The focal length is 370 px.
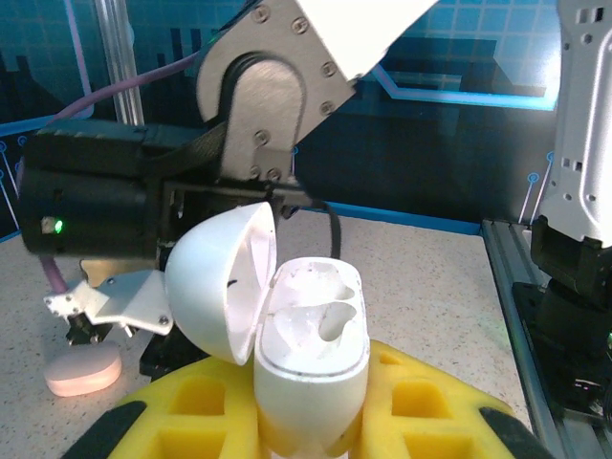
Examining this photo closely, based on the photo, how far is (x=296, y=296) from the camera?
0.075 meters

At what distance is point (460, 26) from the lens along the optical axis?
569mm

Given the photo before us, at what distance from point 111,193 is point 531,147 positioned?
0.648 meters

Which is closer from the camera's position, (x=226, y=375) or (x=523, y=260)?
(x=226, y=375)

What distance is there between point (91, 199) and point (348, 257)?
1.351 feet

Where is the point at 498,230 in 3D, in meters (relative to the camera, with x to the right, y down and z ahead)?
(0.331, 0.003, 0.636)

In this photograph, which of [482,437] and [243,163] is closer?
[482,437]

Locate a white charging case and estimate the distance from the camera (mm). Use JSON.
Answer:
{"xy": [311, 355], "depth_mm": 60}

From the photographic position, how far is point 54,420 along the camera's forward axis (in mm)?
300

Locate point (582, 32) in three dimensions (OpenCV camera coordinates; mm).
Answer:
(186, -132, 248)

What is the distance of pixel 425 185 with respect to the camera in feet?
2.254

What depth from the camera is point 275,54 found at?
0.161 meters

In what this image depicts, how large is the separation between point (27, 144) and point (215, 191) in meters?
0.083

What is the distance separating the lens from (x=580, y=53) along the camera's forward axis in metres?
0.254

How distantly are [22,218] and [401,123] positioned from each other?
59.8 centimetres

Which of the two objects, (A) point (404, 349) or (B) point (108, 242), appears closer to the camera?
(B) point (108, 242)

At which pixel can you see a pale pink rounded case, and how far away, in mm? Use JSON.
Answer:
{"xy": [83, 370], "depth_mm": 317}

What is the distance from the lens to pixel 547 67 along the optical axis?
0.560 meters

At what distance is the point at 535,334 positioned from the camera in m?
0.392
